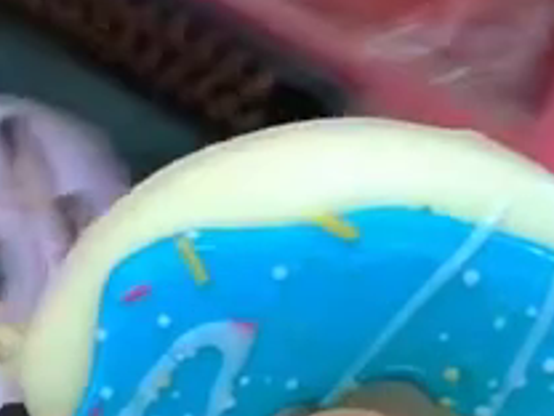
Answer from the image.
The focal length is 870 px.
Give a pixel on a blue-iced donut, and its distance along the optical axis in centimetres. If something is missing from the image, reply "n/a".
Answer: (x=387, y=398), 10 centimeters
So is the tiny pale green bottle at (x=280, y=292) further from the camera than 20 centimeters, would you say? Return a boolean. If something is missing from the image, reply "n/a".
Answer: n/a
